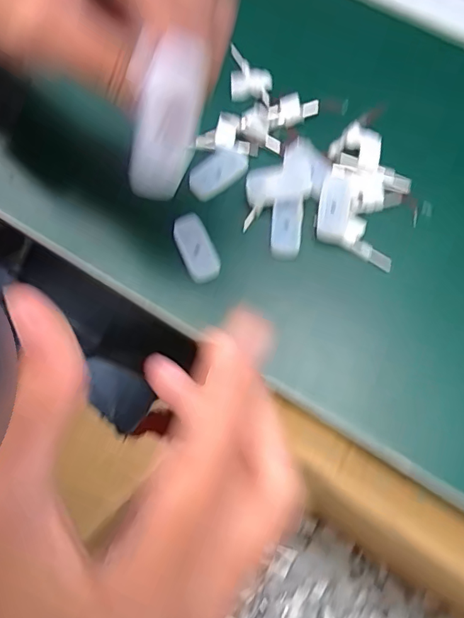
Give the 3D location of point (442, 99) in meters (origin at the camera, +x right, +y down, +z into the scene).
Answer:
(0.205, -0.204, 0.471)

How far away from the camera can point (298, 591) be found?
62.5cm

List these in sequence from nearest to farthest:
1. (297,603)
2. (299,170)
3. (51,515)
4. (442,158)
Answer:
1. (51,515)
2. (299,170)
3. (442,158)
4. (297,603)

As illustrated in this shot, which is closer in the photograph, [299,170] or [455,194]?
[299,170]

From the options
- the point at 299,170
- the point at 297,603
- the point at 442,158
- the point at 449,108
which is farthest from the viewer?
the point at 297,603

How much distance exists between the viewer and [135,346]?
0.522 metres

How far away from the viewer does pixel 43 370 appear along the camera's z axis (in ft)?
0.471

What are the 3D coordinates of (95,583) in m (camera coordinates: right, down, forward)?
(-0.036, 0.072, 0.126)

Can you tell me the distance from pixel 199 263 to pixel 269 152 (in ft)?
0.342

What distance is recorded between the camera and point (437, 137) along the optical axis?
523 mm

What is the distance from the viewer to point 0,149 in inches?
14.87

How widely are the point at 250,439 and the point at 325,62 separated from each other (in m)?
0.492

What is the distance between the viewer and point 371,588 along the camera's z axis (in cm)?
65.0

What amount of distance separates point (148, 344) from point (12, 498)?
0.376 m

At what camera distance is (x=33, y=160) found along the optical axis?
14.77 inches

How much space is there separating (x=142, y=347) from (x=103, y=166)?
8.69 inches

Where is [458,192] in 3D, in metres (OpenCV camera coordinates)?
(0.267, -0.139, 0.572)

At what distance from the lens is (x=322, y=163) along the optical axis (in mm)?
341

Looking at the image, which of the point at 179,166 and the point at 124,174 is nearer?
the point at 179,166

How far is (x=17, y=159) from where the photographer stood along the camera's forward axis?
1.242ft

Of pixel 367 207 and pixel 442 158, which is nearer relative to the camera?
pixel 367 207

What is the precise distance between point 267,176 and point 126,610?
26.5 centimetres

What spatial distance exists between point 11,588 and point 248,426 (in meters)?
0.082
